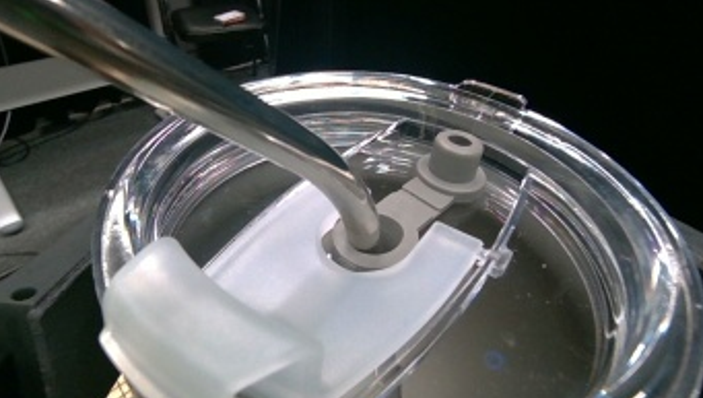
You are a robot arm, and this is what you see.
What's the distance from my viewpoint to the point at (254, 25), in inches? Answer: 87 in
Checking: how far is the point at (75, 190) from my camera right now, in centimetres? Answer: 165 cm
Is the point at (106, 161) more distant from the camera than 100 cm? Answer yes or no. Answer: yes
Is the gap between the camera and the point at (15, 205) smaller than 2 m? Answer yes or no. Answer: yes
